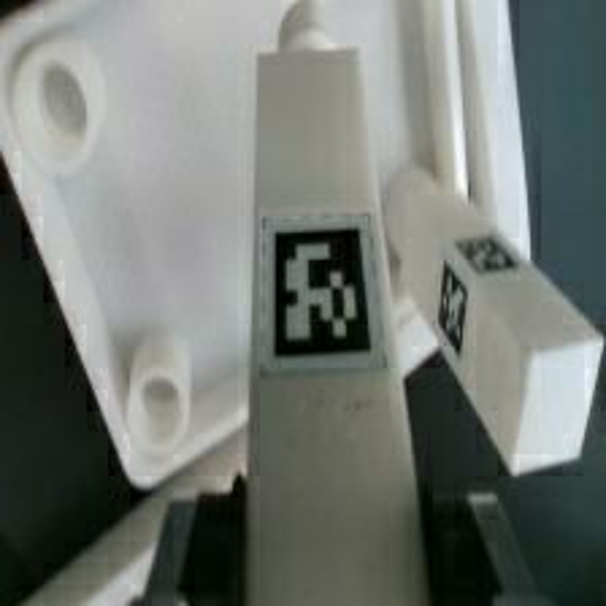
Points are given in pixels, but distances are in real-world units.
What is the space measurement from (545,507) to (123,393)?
350 mm

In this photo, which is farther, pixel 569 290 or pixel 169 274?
pixel 569 290

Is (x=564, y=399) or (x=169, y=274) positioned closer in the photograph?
(x=564, y=399)

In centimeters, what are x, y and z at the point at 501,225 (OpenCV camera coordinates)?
(11.6, -2.4, 25.6)

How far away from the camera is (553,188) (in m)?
0.293

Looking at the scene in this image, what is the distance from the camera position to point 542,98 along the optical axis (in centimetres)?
27.4

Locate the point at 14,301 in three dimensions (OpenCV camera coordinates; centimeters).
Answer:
(-15.8, 0.1, 23.1)

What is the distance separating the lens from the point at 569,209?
0.301 meters

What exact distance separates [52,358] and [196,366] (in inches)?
3.10

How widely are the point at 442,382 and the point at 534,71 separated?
131 millimetres

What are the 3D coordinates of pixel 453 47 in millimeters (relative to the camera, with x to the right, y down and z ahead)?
(79, -76, 232)

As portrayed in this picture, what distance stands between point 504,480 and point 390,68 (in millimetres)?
227

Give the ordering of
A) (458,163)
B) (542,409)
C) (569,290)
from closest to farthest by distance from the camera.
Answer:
(542,409) < (458,163) < (569,290)

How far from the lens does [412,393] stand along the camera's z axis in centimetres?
31.2

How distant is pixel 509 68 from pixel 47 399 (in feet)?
0.921

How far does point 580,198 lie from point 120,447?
1.028ft

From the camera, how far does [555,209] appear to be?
0.298 meters

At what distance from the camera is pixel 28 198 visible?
0.664 feet

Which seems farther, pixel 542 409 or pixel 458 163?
pixel 458 163

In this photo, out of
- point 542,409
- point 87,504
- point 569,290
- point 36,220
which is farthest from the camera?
point 569,290

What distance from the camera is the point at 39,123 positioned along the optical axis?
20.1 centimetres

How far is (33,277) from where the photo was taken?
0.757 ft

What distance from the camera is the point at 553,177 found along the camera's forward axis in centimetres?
29.1
